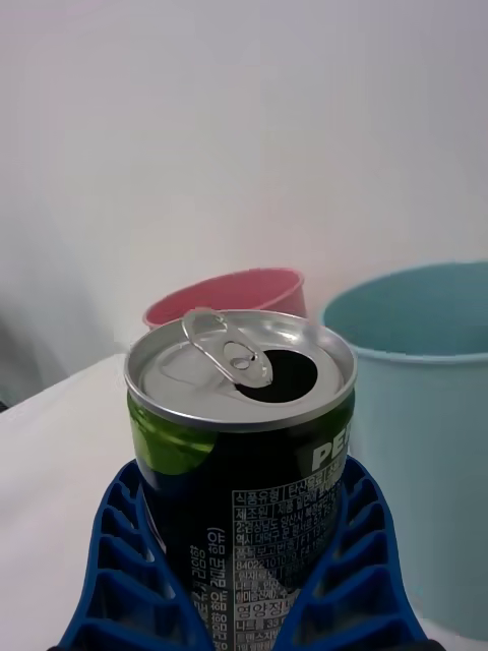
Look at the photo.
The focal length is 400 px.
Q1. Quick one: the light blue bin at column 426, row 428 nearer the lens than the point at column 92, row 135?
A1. yes

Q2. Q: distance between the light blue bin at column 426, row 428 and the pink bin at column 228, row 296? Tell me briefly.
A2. ~307 millimeters

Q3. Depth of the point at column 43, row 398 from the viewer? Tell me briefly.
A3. I'd say 843 millimeters.

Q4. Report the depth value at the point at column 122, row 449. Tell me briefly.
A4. About 590 millimeters.

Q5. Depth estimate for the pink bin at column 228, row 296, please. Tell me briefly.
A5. About 484 millimeters from the camera.

